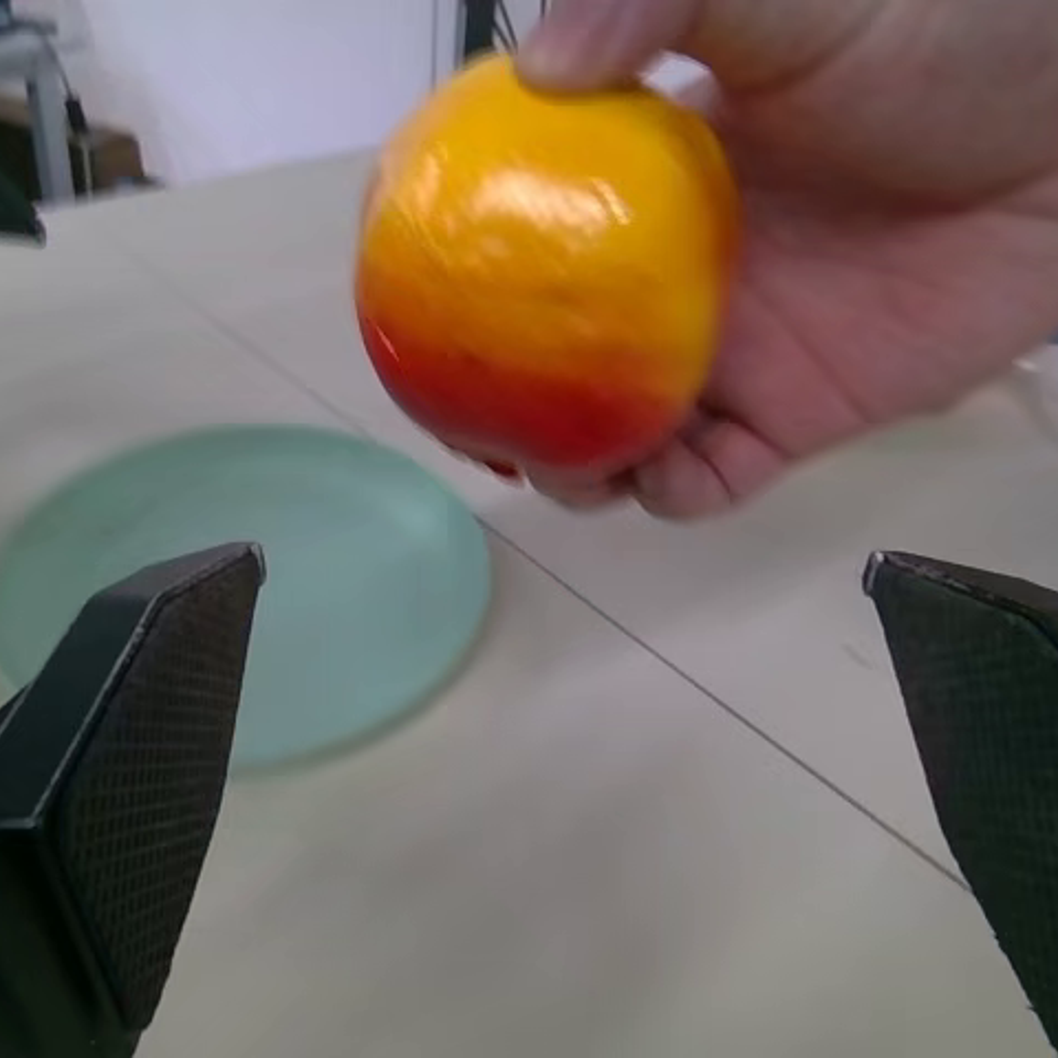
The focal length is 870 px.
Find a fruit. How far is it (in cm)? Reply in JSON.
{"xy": [541, 265], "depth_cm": 12.6}
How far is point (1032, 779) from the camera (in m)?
0.074
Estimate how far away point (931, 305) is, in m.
0.167
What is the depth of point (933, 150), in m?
0.141
